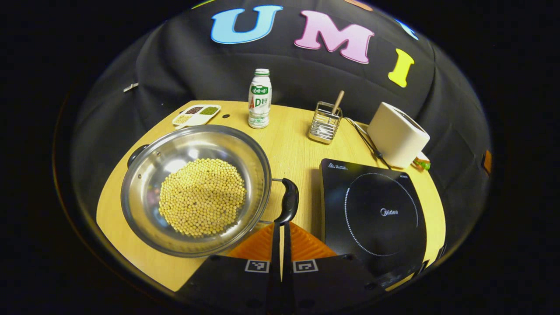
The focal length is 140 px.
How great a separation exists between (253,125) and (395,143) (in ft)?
1.410

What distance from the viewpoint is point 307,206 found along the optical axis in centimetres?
23.9

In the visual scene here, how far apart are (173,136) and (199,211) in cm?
18.5

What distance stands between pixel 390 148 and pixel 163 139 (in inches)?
22.97

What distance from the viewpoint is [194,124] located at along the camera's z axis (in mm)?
372

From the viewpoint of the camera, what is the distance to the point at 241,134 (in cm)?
25.5

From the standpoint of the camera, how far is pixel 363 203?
0.188 metres

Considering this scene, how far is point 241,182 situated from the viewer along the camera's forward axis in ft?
0.787

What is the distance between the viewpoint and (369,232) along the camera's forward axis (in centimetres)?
14.9

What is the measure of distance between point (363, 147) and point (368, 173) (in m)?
0.213

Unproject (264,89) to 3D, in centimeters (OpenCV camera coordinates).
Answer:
(-4.2, -20.7, 31.6)

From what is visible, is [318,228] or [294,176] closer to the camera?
[318,228]

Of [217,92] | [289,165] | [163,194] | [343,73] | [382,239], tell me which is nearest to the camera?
[382,239]

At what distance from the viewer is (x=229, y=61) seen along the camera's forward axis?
1.461 ft

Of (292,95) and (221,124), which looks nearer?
(221,124)

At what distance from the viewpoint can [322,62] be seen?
0.448 metres

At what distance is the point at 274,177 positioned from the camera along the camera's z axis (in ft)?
0.930

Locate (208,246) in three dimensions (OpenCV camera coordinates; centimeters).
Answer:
(-10.3, 14.1, 14.3)

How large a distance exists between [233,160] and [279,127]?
0.730 ft

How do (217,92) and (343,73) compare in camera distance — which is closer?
(343,73)

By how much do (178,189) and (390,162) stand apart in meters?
0.545

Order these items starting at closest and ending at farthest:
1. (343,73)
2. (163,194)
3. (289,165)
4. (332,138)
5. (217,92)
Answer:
(163,194)
(289,165)
(332,138)
(343,73)
(217,92)

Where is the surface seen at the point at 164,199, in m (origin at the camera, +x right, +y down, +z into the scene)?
(-0.220, 0.086, 0.188)
